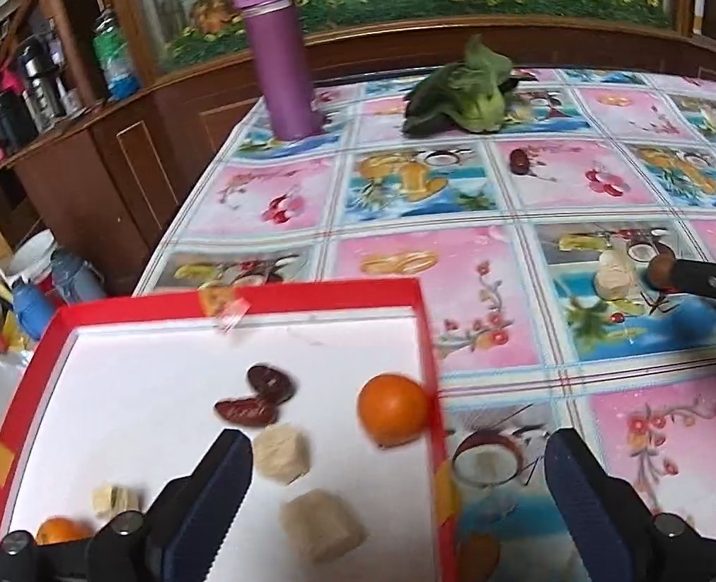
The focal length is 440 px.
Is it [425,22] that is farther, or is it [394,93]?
[425,22]

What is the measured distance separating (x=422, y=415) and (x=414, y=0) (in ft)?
4.315

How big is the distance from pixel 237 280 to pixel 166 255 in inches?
3.08

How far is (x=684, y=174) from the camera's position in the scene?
0.333 m

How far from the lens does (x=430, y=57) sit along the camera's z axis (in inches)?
44.74

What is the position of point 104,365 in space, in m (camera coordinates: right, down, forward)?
(-0.174, 0.047, 0.258)

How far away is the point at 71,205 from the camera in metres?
1.300

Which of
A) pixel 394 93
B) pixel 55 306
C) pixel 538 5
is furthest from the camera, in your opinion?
pixel 55 306

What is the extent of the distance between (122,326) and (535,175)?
1.171 feet

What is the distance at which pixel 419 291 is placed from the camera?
0.777 feet

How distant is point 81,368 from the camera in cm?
25.8

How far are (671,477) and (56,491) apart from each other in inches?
13.16

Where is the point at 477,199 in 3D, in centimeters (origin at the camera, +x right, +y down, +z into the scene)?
(9.6, -7.6, 34.1)

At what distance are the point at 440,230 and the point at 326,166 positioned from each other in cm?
16.3

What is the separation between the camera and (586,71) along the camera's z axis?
20.28 inches

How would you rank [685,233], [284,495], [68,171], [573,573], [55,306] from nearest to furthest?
[573,573] → [284,495] → [685,233] → [68,171] → [55,306]

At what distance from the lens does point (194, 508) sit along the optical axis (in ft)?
0.256

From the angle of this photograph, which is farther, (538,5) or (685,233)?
(538,5)

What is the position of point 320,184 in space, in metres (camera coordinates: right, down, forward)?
(-0.036, -0.100, 0.399)

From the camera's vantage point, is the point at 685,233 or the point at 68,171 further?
the point at 68,171

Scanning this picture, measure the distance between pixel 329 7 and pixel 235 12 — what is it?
287 millimetres

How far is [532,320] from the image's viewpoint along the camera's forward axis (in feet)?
0.798

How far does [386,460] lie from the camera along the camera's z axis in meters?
0.192
